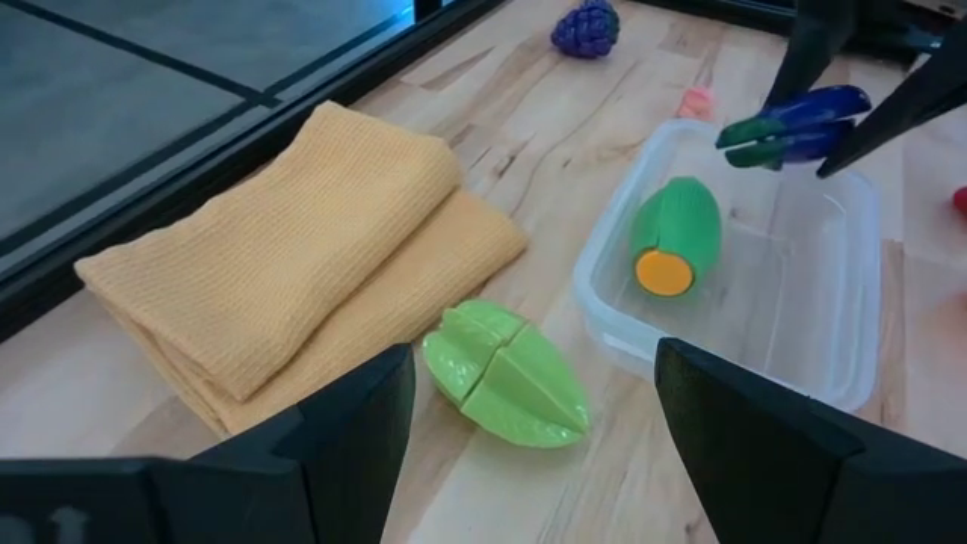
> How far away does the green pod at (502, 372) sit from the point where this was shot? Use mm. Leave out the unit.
202
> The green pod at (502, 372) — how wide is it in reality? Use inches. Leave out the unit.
1.9
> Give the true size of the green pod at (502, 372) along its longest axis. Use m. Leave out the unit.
0.077
